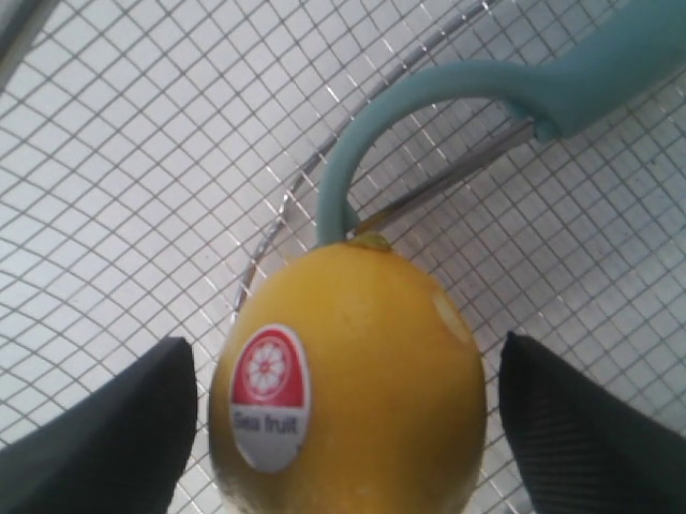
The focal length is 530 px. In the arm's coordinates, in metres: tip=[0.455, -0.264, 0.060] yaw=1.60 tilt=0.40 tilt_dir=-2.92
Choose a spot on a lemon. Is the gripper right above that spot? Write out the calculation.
Lemon: at (348, 375)
Where the gripper would land: (348, 373)
Gap right in the picture: about 0.002 m
Gap up in the picture: about 0.007 m
Picture right, in the arm's axes = (cos(yaw), sin(yaw)) = (cos(1.60), sin(1.60)) = (-0.029, 1.000)
Picture up, in the arm's axes = (-sin(yaw), cos(yaw)) = (-1.000, -0.029)
Move = gap right * picture right + gap up * picture up = 0.002 * (-0.029, 1.000) + 0.007 * (-1.000, -0.029) = (-0.007, 0.002) m
New position = tip + move = (0.455, -0.264) + (-0.007, 0.002) = (0.448, -0.262) m
Distance to move = sqrt((-0.007)^2 + 0.002^2) = 0.007 m
Lined up (within 0.02 m)? 0.007 < 0.02, so yes
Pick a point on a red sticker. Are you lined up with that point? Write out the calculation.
Red sticker: at (269, 391)
Where the gripper would land: (348, 373)
Gap right in the picture: about -0.011 m
Gap up in the picture: about 0.003 m
Picture right, in the arm's axes = (cos(yaw), sin(yaw)) = (cos(1.60), sin(1.60)) = (-0.029, 1.000)
Picture up, in the arm's axes = (-sin(yaw), cos(yaw)) = (-1.000, -0.029)
Move = gap right * picture right + gap up * picture up = -0.011 * (-0.029, 1.000) + 0.003 * (-1.000, -0.029) = (-0.003, -0.011) m
New position = tip + move = (0.455, -0.264) + (-0.003, -0.011) = (0.452, -0.275) m
Distance to move = sqrt((-0.003)^2 + (-0.011)^2) = 0.011 m
Lined up (within 0.02 m)? 0.011 < 0.02, so yes
